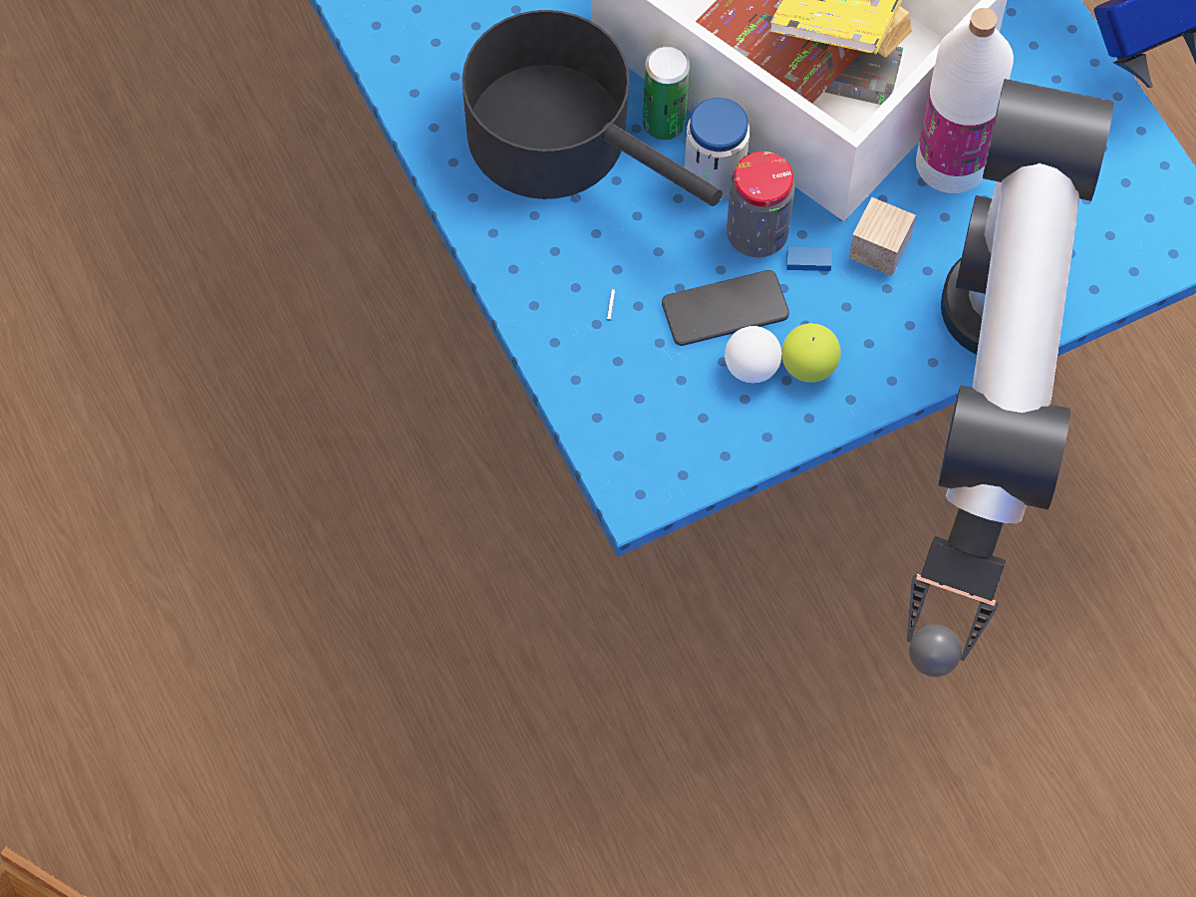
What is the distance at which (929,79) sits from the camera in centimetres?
367.5

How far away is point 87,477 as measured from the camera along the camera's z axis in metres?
4.292

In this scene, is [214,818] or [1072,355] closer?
[214,818]

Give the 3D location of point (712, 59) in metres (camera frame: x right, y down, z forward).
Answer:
(0.135, -0.462, 3.686)

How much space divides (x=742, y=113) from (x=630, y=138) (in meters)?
0.136

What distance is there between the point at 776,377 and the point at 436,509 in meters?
0.773

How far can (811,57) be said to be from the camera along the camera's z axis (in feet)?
12.265

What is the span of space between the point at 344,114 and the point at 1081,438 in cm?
117.3

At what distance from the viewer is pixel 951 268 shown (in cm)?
369.3

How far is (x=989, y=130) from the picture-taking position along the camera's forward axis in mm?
3663

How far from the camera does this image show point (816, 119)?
3.619m

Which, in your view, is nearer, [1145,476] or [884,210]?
[884,210]

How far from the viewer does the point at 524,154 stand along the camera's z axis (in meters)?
3.673

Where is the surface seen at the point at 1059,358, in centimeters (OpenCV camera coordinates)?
(65.4, -12.8, 439.6)

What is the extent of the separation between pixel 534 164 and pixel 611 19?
0.229 m

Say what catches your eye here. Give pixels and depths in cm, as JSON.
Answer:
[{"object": "jar", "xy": [717, 142], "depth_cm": 365.5}, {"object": "ball", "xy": [935, 650], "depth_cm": 331.2}]

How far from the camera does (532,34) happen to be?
3785mm

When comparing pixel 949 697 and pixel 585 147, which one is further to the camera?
pixel 949 697
